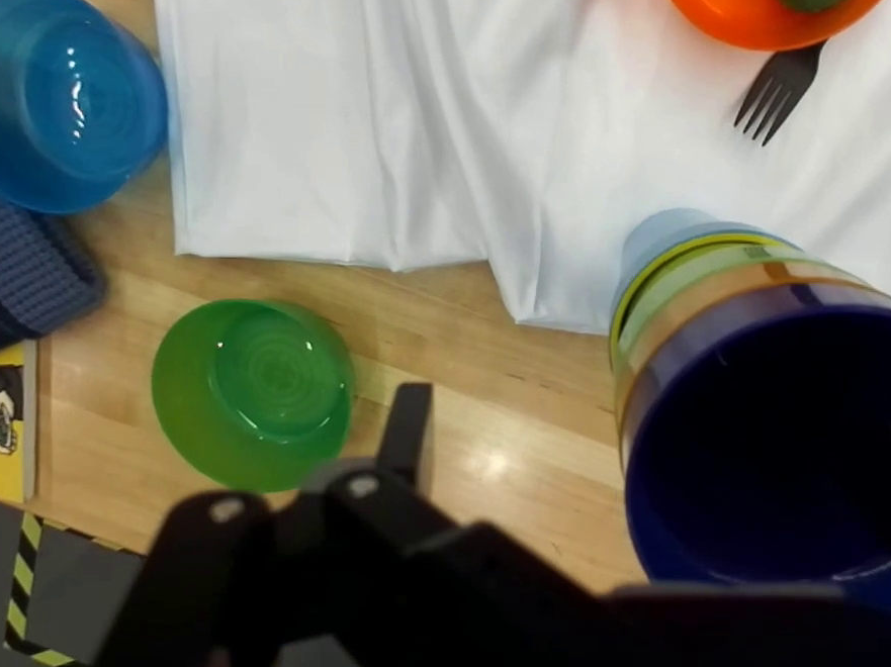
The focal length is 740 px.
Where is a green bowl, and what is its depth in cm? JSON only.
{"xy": [254, 373], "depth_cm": 47.1}
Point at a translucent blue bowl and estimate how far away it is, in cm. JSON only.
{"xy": [52, 92], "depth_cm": 43.5}
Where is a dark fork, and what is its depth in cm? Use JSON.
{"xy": [784, 80], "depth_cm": 38.4}
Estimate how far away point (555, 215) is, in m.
0.417
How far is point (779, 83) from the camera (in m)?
0.384
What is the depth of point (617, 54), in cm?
39.1
